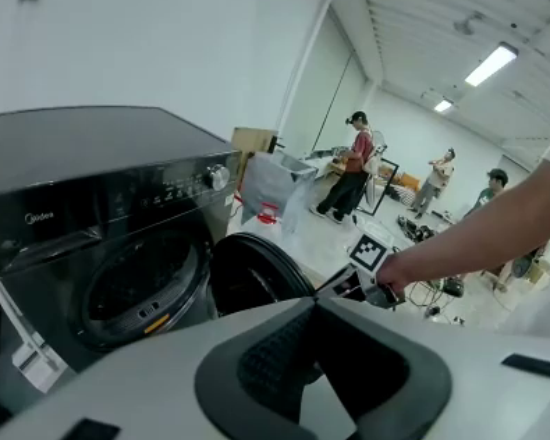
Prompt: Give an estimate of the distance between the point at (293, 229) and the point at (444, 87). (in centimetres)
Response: 398 cm

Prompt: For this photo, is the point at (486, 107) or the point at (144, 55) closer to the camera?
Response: the point at (144, 55)

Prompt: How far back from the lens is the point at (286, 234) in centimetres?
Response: 221 cm

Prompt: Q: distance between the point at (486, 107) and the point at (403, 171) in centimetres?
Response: 247 cm

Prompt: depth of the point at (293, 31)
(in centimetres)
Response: 137 cm

